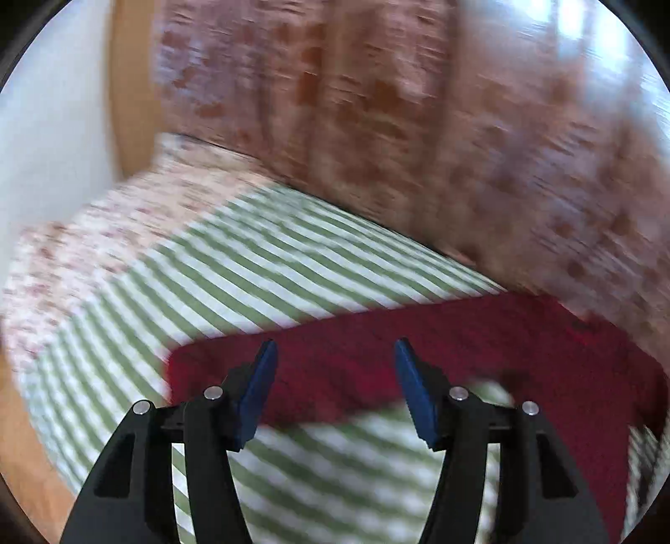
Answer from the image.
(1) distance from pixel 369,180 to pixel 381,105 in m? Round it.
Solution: 0.13
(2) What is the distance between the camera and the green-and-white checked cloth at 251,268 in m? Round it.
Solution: 0.32
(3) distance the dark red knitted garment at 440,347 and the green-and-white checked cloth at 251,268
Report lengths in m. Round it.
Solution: 0.24
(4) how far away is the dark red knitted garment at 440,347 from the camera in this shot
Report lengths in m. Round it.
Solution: 0.25
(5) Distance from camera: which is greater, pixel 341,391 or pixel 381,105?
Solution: pixel 381,105
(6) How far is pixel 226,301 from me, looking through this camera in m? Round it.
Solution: 0.28
